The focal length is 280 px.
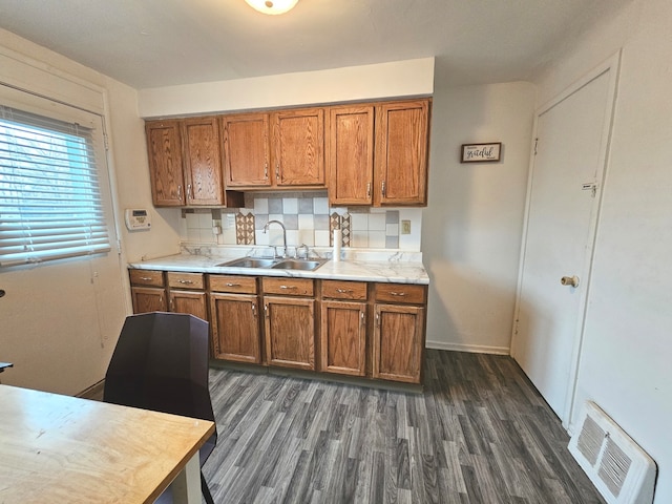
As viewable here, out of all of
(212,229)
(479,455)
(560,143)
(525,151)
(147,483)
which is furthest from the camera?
(212,229)

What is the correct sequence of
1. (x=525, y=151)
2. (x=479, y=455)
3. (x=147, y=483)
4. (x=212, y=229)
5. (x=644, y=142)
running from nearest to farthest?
(x=147, y=483) → (x=644, y=142) → (x=479, y=455) → (x=525, y=151) → (x=212, y=229)

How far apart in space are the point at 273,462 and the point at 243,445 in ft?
0.75

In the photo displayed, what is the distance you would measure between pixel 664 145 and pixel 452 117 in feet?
5.01

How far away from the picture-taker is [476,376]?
7.51 ft

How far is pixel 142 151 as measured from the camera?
2484 millimetres

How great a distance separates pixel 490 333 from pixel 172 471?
8.83ft

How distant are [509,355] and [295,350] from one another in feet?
6.38

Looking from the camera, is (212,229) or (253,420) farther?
(212,229)

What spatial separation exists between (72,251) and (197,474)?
192 centimetres

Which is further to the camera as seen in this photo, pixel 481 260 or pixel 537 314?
pixel 481 260

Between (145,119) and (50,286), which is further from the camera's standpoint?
(145,119)

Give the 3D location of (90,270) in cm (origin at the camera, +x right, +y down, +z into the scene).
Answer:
(-178, 13, 206)

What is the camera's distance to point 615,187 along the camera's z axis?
1401mm

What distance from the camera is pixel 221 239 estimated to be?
282 centimetres

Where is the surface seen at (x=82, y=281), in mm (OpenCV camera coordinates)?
(-1793, 212, 2010)

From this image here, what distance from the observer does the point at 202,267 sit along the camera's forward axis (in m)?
2.27

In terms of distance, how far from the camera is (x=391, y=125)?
206 centimetres

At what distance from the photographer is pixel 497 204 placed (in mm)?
2451

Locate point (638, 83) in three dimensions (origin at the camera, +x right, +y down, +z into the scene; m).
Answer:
(1.37, -0.76, 1.29)

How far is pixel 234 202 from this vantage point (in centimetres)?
256

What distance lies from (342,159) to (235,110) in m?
0.98

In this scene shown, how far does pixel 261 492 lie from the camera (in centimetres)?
135
